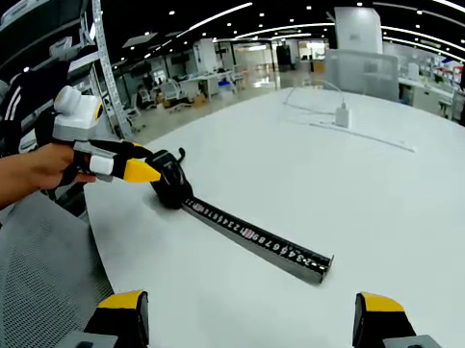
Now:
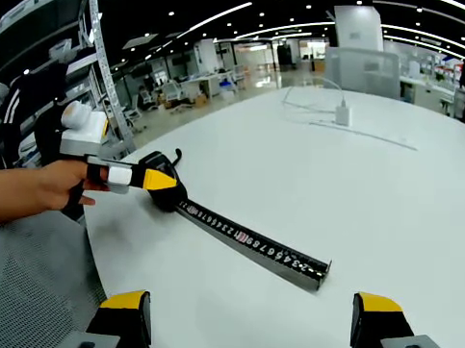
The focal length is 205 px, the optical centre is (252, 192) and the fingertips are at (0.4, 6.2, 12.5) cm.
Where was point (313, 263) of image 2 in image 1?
[316, 258]
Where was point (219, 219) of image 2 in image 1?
[226, 216]
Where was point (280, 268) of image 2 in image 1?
[285, 263]
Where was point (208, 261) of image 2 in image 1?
[215, 257]
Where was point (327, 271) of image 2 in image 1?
[330, 265]
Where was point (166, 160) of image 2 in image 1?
[172, 158]
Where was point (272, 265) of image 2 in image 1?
[277, 260]
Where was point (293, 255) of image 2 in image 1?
[297, 250]
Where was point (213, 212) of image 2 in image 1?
[219, 210]
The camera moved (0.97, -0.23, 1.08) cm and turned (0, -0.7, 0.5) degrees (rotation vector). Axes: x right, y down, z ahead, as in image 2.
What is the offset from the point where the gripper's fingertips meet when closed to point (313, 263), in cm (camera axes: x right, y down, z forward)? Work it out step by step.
Match in image 1: (316, 258)
Lens distortion: small
With the camera's turn undone = (316, 258) rotated by (0, 0.7, -0.5) degrees = (319, 258)
Shift in x = 319 - 313 = 6 px, too small to triangulate
Depth by eye ≈ 18.5 cm
Right of the camera ≈ 6.0 cm
Down from the camera ≈ 7.0 cm
From the fingertips = (right, down, depth) - fingertips = (6.0, 7.0, 18.5) - (0.4, 6.2, 12.5) = (5.6, 0.8, 6.0) cm
Would closing now pinch that exact spot? no
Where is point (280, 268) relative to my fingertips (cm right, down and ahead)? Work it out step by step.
Match in image 1: (285, 263)
Lens distortion: small
With the camera's turn undone = (285, 263) rotated by (0, 0.7, -0.5) degrees = (288, 263)
Shift in x = 288 - 280 = 8 px, too small to triangulate
Depth by eye ≈ 19.3 cm
Right of the camera ≈ 2.8 cm
Down from the camera ≈ 7.6 cm
From the fingertips = (right, down, depth) - fingertips = (2.8, 7.6, 19.3) - (0.4, 6.2, 12.5) = (2.4, 1.4, 6.8) cm
Would closing now pinch that exact spot? no
